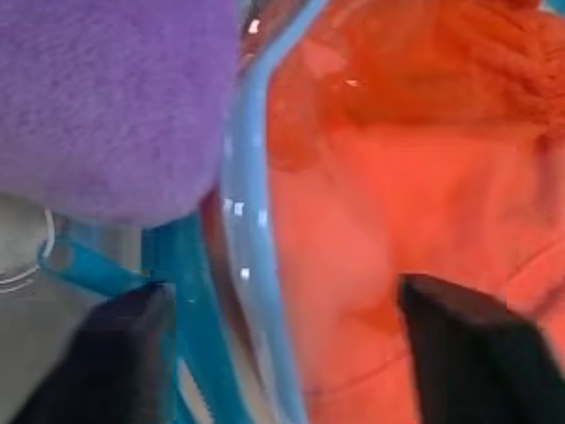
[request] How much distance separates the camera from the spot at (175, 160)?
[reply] The spot at (175, 160) sits 10.2 cm from the camera.
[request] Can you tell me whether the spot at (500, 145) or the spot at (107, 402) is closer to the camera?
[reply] Between the spot at (107, 402) and the spot at (500, 145), the nearer to the camera turns out to be the spot at (107, 402).
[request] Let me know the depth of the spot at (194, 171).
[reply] The spot at (194, 171) has a depth from the camera of 10.5 cm.
